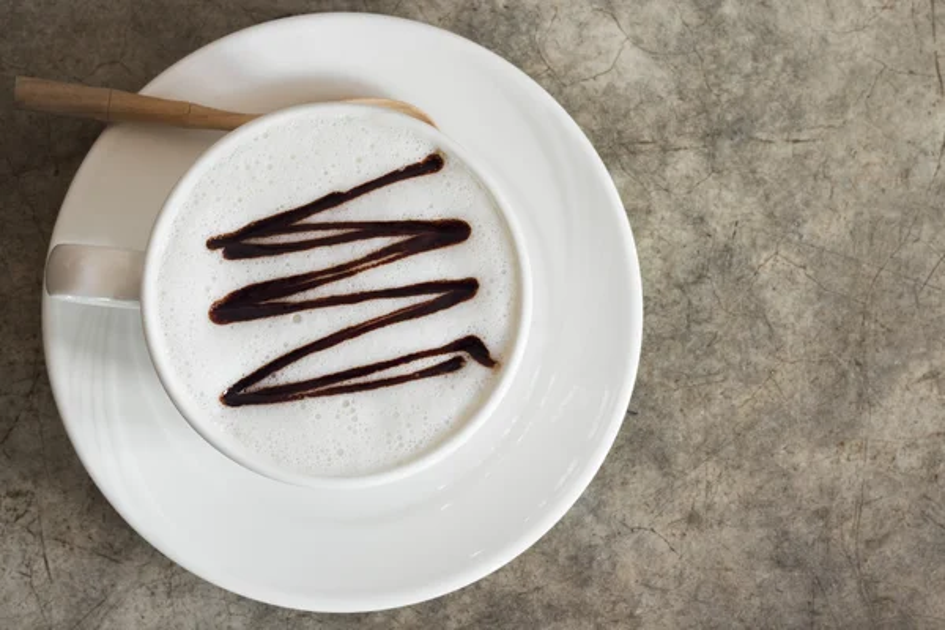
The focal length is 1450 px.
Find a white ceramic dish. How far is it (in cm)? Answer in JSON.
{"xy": [444, 492], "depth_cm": 39.1}
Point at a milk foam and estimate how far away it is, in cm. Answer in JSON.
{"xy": [257, 342], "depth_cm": 35.0}
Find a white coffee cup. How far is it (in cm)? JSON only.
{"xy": [140, 284], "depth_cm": 34.0}
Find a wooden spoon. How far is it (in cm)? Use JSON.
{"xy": [148, 106], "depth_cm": 36.8}
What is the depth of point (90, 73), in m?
0.424
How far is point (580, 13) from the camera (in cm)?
43.5
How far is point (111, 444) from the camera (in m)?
0.379
